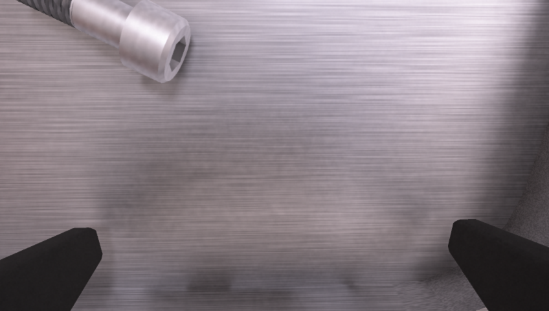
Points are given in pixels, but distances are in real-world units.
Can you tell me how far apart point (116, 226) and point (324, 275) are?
7.2 centimetres

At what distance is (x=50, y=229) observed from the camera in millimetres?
89

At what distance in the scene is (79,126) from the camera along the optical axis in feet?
0.255

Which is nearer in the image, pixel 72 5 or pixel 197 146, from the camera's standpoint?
pixel 72 5

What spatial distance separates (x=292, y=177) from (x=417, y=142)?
3.8 centimetres

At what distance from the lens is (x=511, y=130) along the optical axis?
81 mm

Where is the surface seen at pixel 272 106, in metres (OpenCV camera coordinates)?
(0.000, -0.014, 0.077)

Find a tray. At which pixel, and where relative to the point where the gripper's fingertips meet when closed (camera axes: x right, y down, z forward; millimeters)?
[280,151], offset (2, -26, -1)

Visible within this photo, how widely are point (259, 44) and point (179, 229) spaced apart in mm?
62

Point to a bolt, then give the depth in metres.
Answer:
[139,32], 0.056 metres

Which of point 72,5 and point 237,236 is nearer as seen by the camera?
point 72,5

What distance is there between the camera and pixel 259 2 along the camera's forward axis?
0.223ft

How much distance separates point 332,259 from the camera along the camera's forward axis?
3.77 inches

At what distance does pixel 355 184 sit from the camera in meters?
0.086

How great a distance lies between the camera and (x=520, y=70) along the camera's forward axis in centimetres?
7.5

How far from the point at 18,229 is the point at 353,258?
0.363ft

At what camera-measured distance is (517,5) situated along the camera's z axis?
6.9 centimetres

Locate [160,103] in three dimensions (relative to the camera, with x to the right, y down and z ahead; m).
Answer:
(-0.031, -0.014, 0.076)
